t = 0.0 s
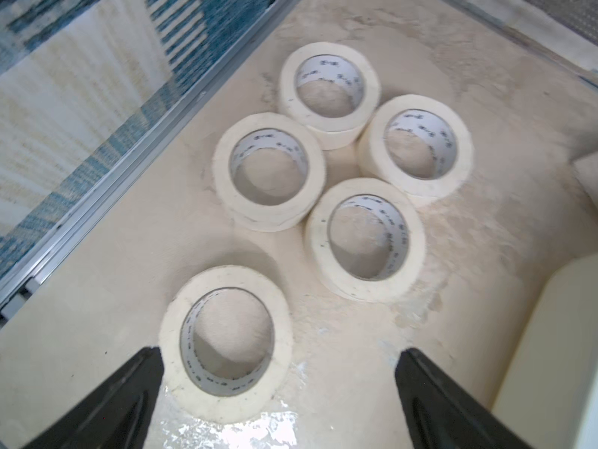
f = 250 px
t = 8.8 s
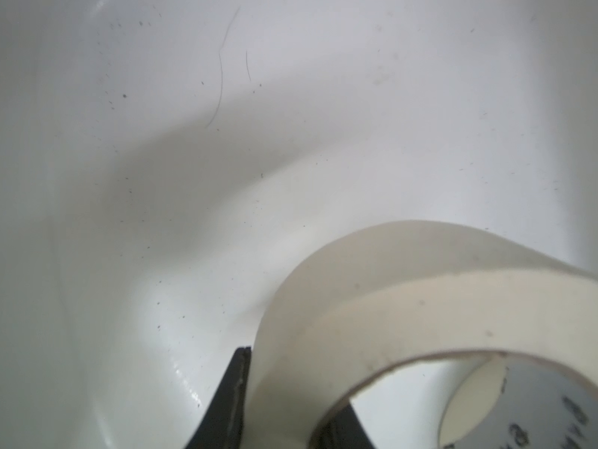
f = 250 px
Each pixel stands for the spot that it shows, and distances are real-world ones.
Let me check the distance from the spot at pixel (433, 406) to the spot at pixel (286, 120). Looks like 207 mm.
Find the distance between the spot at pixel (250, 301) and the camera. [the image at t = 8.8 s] Somewhere near 151 mm.
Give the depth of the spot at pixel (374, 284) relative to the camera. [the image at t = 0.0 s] That's 236 mm.
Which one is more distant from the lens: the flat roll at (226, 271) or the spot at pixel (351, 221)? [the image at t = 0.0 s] Farther: the spot at pixel (351, 221)
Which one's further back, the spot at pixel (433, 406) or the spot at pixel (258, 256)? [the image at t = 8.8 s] I'd go with the spot at pixel (433, 406).
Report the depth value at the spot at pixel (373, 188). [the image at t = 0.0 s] Looks like 259 mm.
